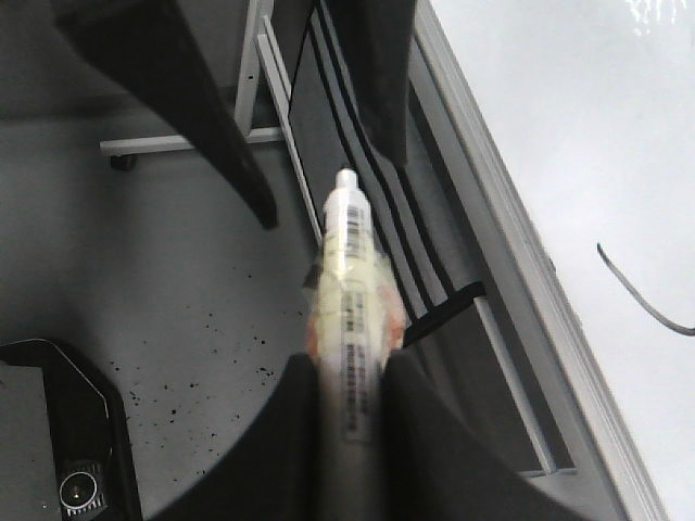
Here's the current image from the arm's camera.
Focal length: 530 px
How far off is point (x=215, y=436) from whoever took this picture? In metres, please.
0.979m from the camera.
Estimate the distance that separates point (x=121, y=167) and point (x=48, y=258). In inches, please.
Around 9.6in, point to point.
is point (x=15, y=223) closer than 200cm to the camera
Yes.
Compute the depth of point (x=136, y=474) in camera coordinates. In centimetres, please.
Around 92.0cm.
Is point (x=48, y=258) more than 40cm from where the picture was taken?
Yes.
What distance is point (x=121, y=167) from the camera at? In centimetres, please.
Maybe 115.1cm.
